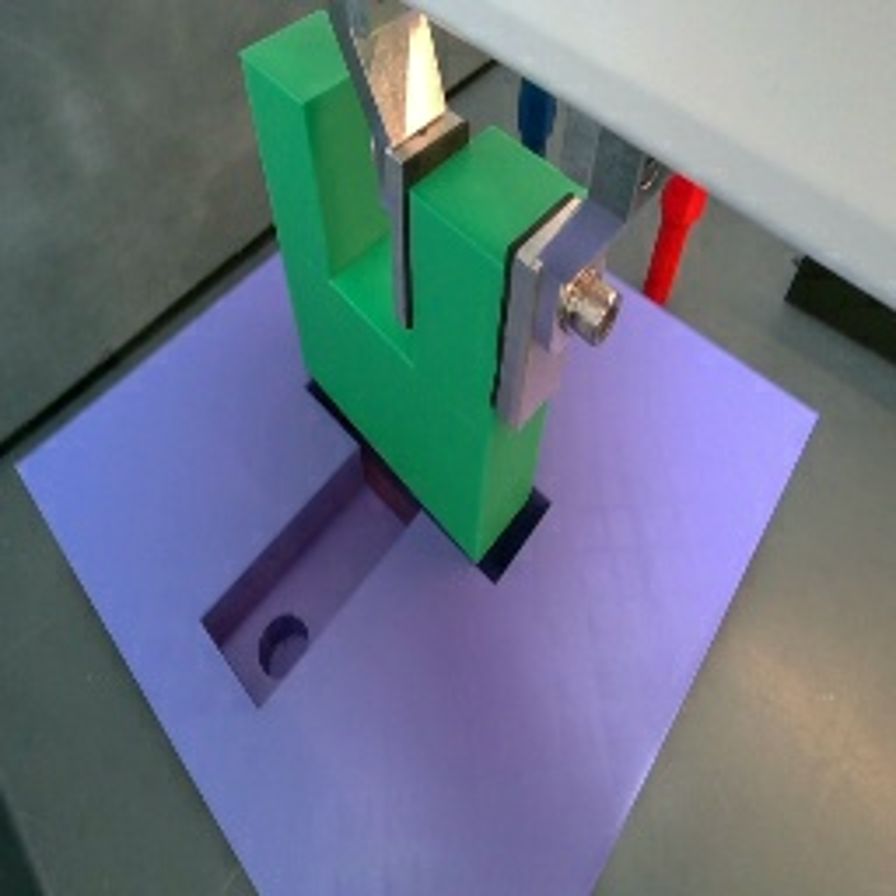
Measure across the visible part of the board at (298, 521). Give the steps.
Real size: about 24.3 cm
Edges: (77, 414), (676, 703)
Size in the image = sqrt((676 - 77)^2 + (703 - 414)^2) = 665 px
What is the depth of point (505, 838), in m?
0.15
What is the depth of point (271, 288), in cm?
26.2
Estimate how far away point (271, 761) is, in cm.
16.5
